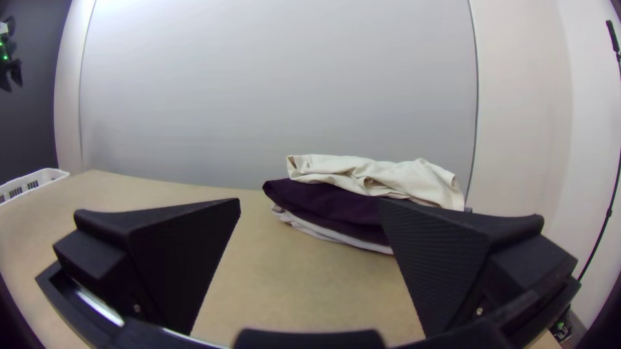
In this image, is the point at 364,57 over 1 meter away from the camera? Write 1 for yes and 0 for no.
0
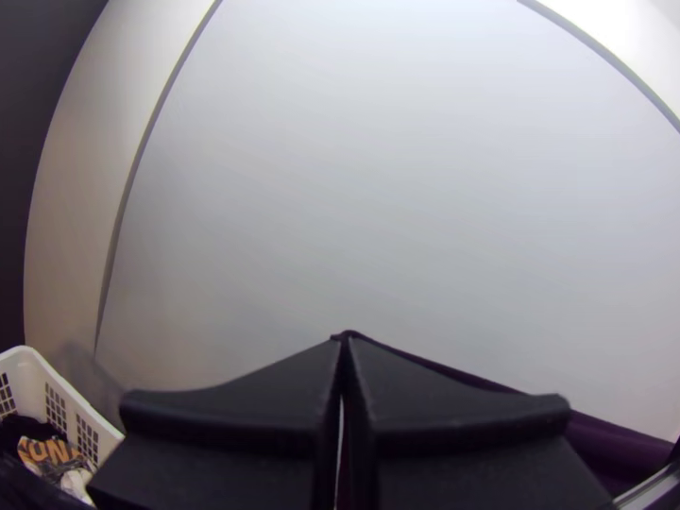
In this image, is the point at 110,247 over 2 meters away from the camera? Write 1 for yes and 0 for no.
0
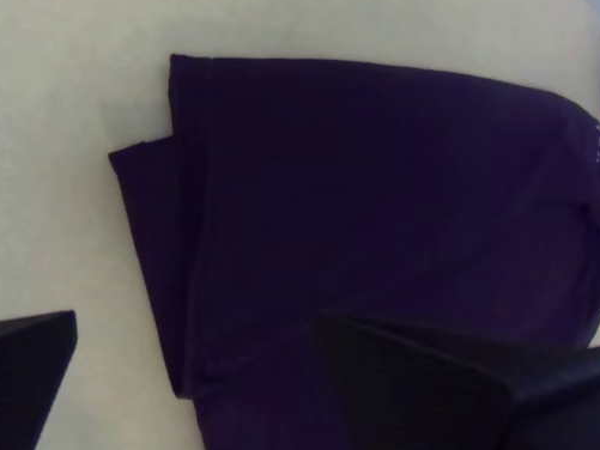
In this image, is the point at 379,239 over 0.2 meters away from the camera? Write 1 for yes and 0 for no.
1
